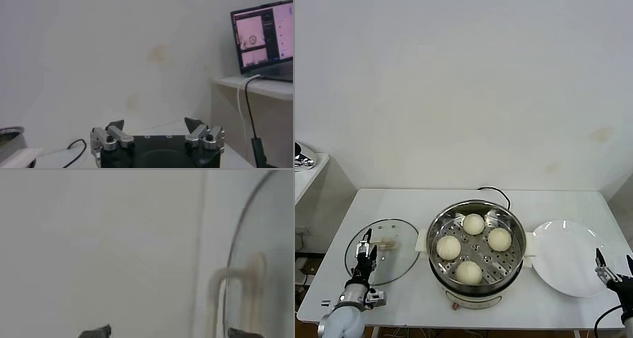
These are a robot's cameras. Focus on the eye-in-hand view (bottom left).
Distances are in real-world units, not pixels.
The straight-line distance between the point at 180,229 and the point at 109,276 is 162 mm.
The camera sees the point at 284,264 at a depth of 252 mm.
Judging by eye, the point at 231,204 is 386 mm from the camera.
The point at 145,273 is at a depth of 571 mm.
The image puts the point at 180,229 at a depth of 562 mm.
From where the picture was taken, the point at 109,276 is about 569 mm away.
The z-distance from the camera to the point at 135,285 is 574 mm.
